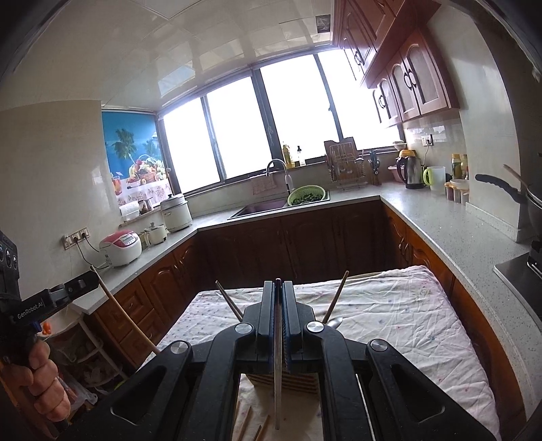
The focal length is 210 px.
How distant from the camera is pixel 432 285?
1.444ft

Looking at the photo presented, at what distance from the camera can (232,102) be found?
1950 mm

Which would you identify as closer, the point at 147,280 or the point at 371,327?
the point at 371,327

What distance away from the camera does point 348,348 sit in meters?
0.06

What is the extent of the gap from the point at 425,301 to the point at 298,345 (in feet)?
1.68

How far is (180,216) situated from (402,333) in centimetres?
183.1

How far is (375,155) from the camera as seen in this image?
1445mm

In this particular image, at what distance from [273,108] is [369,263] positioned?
5.695ft

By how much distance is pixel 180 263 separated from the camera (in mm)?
1417

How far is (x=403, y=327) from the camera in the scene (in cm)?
36.3

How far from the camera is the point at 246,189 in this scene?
2.05m

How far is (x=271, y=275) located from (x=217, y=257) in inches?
18.81

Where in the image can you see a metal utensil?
(278,390)

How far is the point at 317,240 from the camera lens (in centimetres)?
146.5

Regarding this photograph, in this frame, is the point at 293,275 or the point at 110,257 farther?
the point at 293,275

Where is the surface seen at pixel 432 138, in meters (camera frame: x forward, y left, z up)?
(1.129, -1.187, 0.717)

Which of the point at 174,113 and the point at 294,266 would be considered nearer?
the point at 294,266

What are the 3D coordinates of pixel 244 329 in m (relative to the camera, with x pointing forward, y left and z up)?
(0.073, 0.012, -0.037)
